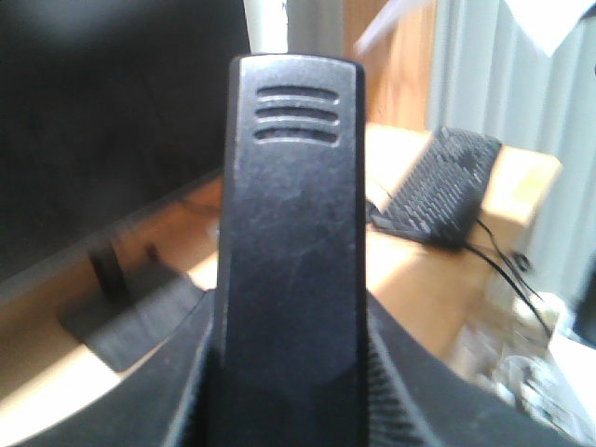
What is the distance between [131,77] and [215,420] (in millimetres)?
494

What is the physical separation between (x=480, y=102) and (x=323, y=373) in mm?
1433

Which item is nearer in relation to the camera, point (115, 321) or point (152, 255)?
point (115, 321)

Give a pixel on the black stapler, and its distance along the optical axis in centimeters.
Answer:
(290,234), 9.9 centimeters

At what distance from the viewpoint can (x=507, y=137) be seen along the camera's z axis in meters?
1.362

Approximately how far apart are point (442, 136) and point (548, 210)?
0.591 m

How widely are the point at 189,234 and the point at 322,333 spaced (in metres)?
0.748

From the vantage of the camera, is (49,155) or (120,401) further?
(49,155)

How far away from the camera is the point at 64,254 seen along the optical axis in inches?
20.08

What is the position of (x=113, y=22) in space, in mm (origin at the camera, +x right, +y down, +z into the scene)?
(-179, -192, 490)

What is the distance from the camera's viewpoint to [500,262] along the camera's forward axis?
710 millimetres

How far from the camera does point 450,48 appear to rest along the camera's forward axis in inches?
53.11

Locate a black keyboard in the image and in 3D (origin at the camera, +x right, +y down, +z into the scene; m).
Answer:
(433, 186), at (0.274, -0.033, 0.845)

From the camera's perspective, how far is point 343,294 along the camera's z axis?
0.321ft

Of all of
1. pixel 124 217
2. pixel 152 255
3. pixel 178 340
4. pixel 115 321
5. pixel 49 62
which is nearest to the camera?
pixel 178 340

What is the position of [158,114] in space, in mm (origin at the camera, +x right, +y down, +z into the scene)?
(-150, -110, 558)

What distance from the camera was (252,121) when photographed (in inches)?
4.20

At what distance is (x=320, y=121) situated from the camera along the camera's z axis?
0.107 meters

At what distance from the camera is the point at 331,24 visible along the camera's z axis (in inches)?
53.95
